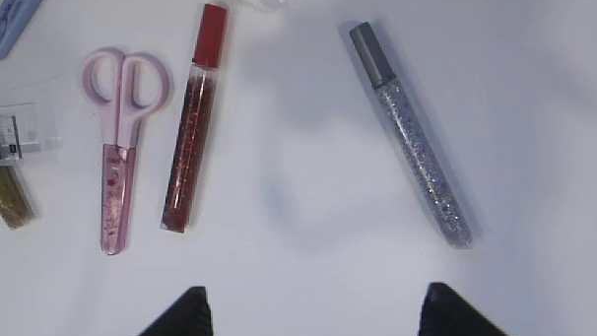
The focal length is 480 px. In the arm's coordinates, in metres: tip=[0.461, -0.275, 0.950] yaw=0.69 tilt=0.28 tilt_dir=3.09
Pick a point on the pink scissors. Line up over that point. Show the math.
Pink scissors: at (119, 147)
Going straight down, the gripper lands at: (365, 177)
Gap right in the image ~ -0.145 m
Gap up in the image ~ 0.013 m
Image right, in the arm's axes = (cos(yaw), sin(yaw)) = (cos(0.69), sin(0.69)) = (0.771, 0.637)
Image up, in the arm's axes = (-sin(yaw), cos(yaw)) = (-0.637, 0.771)
Move = gap right * image right + gap up * image up = -0.145 * (0.771, 0.637) + 0.013 * (-0.637, 0.771) = (-0.120, -0.082) m
Goal = tip + move = (0.461, -0.275) + (-0.120, -0.082) = (0.341, -0.357) m
Distance to move = sqrt((-0.120)**2 + (-0.082)**2) = 0.145 m
Already lined up (within 0.02 m)? 0.145 >= 0.02, so no
